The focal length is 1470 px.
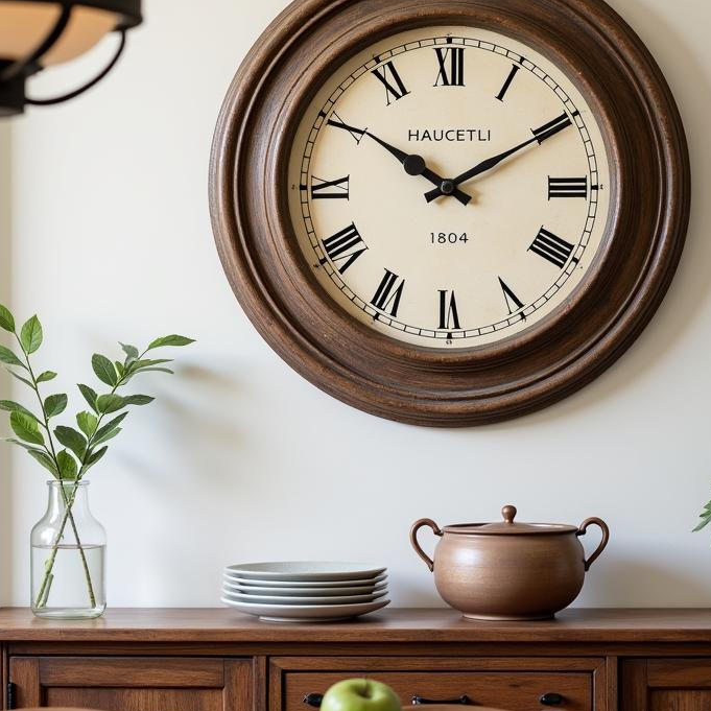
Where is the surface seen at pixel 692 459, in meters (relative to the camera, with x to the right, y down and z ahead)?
(0.76, 0.23, 3.30)

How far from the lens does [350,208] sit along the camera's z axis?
333 centimetres

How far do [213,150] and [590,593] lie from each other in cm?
131

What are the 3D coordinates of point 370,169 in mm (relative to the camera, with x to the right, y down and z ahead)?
(33, -421, 3326)

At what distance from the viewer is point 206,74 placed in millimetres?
3375

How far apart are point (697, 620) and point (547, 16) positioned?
4.46 ft

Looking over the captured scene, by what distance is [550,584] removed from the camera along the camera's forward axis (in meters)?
2.99

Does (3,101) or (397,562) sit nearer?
(3,101)

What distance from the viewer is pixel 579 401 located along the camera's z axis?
3313 mm

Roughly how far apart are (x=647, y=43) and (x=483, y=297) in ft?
2.26

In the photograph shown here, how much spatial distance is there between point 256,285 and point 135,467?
498mm

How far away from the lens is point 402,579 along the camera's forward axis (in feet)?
10.9

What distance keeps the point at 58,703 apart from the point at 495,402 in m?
1.13

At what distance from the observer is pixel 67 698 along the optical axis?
299 cm

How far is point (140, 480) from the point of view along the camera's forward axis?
11.0ft

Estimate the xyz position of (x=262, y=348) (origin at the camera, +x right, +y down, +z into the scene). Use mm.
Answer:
(-212, -17, 3353)

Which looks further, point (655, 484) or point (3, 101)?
point (655, 484)

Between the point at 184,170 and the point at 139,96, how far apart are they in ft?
0.66

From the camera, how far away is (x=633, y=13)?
332 centimetres

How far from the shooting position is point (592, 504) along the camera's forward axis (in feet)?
10.9
